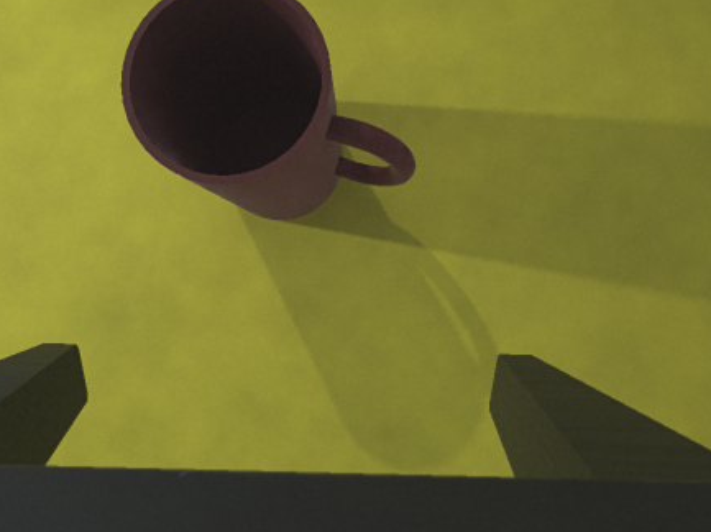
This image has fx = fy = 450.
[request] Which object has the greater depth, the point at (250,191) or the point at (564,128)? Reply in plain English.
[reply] My answer is the point at (564,128).
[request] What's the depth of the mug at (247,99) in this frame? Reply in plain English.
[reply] 9.4 in.
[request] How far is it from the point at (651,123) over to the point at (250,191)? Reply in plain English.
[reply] About 9.0 in apart.
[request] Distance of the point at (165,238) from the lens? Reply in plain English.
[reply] About 10.0 in.
